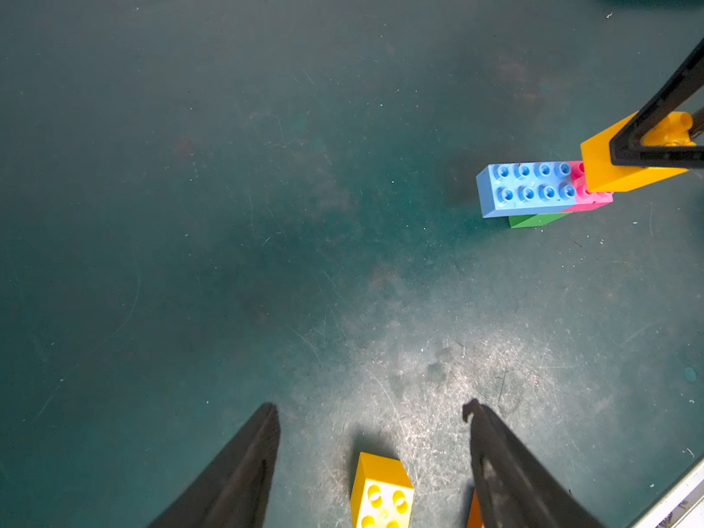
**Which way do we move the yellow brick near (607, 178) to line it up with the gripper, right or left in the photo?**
Left

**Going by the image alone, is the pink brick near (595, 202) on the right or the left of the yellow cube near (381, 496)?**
Right

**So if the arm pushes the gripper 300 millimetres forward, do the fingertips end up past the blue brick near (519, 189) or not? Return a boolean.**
True

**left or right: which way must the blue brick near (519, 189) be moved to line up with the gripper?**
Left

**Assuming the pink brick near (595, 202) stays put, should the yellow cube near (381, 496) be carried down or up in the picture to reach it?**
Up

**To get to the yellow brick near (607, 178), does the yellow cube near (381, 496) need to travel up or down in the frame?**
Up

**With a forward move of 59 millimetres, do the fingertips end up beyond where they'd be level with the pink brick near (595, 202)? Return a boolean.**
False

